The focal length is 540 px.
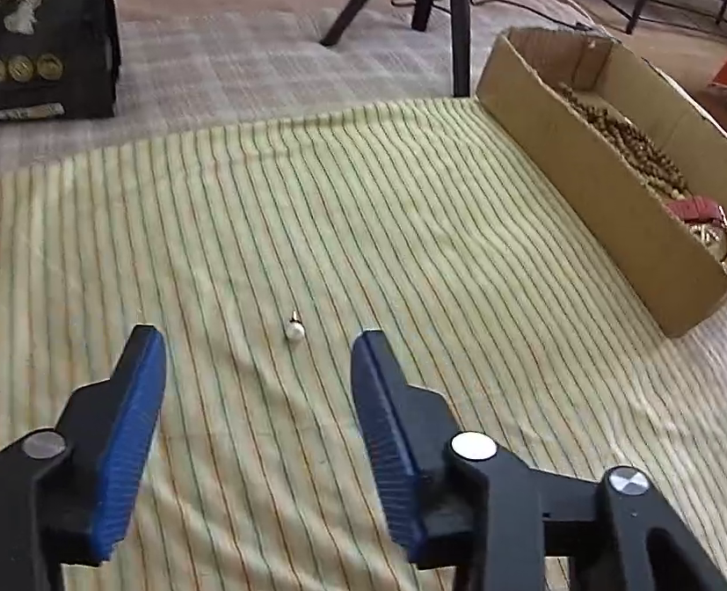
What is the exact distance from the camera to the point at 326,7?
0.48 metres

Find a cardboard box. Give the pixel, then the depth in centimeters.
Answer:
(585,170), 33.4 centimeters

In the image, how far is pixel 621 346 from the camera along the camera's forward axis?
0.969 ft

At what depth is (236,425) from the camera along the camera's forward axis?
220 millimetres

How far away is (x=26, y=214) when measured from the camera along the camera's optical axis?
0.813 feet

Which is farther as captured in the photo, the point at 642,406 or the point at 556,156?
the point at 556,156

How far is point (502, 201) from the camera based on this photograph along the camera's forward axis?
35.0 centimetres

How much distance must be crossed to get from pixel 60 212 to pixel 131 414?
218 mm

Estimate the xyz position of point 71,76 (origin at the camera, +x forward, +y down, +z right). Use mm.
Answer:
(278, -132, -177)

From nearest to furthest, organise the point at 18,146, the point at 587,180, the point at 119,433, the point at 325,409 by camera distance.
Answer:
the point at 119,433 → the point at 325,409 → the point at 18,146 → the point at 587,180

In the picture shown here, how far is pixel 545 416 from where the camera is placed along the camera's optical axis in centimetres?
25.9

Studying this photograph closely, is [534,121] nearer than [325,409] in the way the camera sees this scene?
No

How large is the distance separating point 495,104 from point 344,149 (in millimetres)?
142

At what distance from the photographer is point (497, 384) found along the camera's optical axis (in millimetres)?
263

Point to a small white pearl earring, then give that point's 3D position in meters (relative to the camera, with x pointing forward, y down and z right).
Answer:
[295,330], at (0.252, 0.016, -0.031)

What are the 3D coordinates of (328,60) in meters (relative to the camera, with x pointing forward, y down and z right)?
(0.416, -0.192, -0.025)

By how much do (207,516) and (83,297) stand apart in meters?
0.12

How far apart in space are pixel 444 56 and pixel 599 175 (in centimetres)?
22.2

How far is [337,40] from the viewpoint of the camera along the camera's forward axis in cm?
43.8
